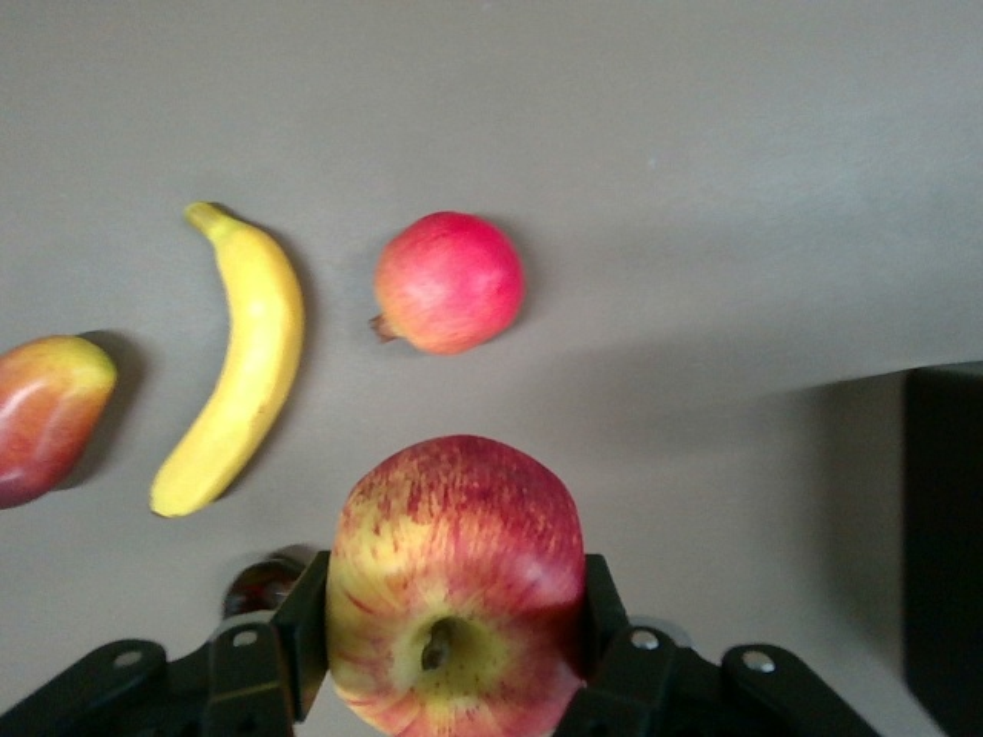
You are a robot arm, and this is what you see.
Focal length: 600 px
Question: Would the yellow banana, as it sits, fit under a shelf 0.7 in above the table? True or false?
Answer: False

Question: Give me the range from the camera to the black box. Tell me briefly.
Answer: The black box is at a depth of 13.2 in.

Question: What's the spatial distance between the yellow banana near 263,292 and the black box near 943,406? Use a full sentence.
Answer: In the real scene, the yellow banana near 263,292 and the black box near 943,406 are separated by 15.3 in, point to point.

